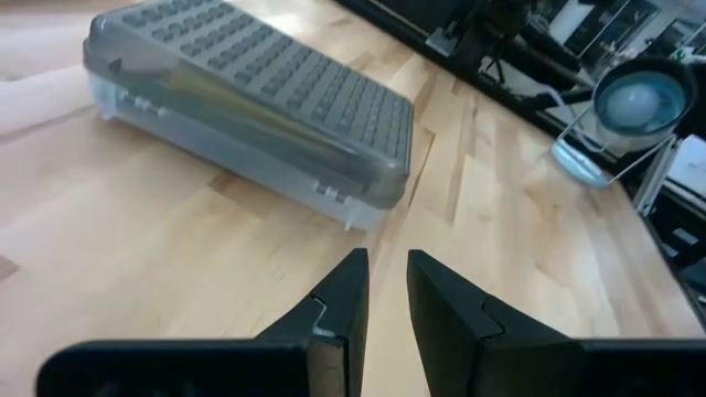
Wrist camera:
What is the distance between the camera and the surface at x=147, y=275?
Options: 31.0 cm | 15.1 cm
15.1 cm
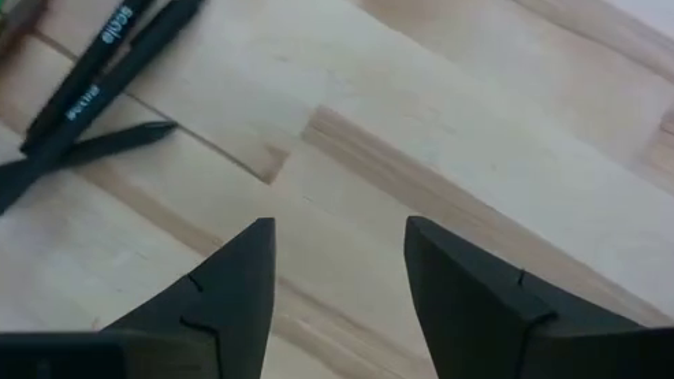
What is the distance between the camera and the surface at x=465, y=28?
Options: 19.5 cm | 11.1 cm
19.5 cm
